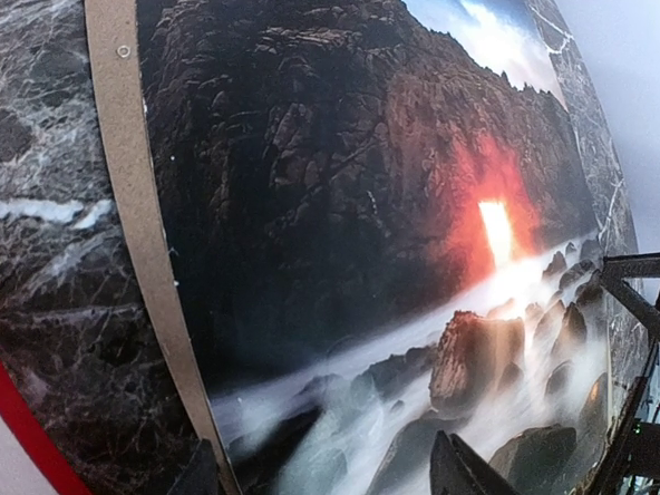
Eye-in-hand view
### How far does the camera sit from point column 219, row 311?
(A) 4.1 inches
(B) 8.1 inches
(A)

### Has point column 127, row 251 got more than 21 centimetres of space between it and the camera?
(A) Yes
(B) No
(B)

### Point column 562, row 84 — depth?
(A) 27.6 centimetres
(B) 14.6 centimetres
(A)

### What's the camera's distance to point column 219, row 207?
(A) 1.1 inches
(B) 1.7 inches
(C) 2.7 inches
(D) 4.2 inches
(D)

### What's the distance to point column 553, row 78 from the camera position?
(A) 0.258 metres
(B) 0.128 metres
(A)

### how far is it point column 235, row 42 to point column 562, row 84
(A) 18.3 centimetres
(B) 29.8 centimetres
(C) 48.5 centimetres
(B)

